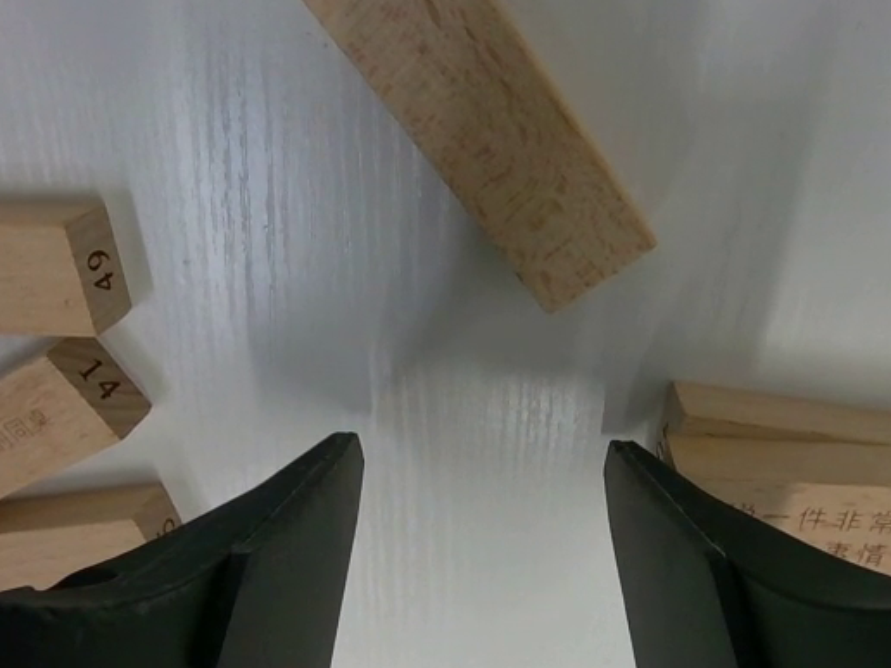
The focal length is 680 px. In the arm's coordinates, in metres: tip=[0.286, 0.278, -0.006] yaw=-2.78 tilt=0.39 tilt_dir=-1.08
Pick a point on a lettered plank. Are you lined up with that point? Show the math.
Lettered plank: pixel (64, 404)
Going straight down, the gripper lands at: (479, 429)
Offset right in the image ≈ -0.090 m
Offset up in the image ≈ 0.011 m
Image right, in the arm's axes = (cos(yaw), sin(yaw)) = (cos(-2.78), sin(-2.78)) = (-0.935, -0.354)
Image up, in the arm's axes = (-sin(yaw), cos(yaw)) = (0.354, -0.935)
Move = offset right × image right + offset up × image up = -0.090 × (-0.935, -0.354) + 0.011 × (0.354, -0.935) = (0.088, 0.022) m
Target = tip + move = (0.286, 0.278) + (0.088, 0.022) = (0.374, 0.300) m
Distance to move = √(0.088² + 0.022²) = 0.091 m
Lined up (within 0.02 m)? 0.091 ≥ 0.02, so no
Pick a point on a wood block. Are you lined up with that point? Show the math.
Wood block: pixel (404, 6)
Going straight down, the gripper lands at: (479, 429)
Offset right in the image ≈ -0.009 m
Offset up in the image ≈ 0.088 m
Image right, in the arm's axes = (cos(yaw), sin(yaw)) = (cos(-2.78), sin(-2.78)) = (-0.935, -0.354)
Image up, in the arm's axes = (-sin(yaw), cos(yaw)) = (0.354, -0.935)
Move = offset right × image right + offset up × image up = -0.009 × (-0.935, -0.354) + 0.088 × (0.354, -0.935) = (0.040, -0.079) m
Target = tip + move = (0.286, 0.278) + (0.040, -0.079) = (0.326, 0.199) m
Distance to move = √(0.040² + (-0.079)²) = 0.089 m
Lined up (within 0.02 m)? 0.089 ≥ 0.02, so no
